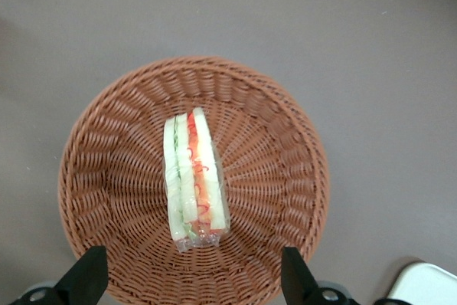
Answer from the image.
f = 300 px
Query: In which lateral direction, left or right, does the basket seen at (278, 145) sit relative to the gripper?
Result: Right
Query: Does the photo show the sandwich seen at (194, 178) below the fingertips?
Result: No
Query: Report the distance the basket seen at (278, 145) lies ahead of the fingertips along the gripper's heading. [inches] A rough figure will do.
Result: 8in
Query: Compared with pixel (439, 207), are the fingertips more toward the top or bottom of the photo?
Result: Bottom
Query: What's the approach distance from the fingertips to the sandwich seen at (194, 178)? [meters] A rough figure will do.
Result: 0.10m
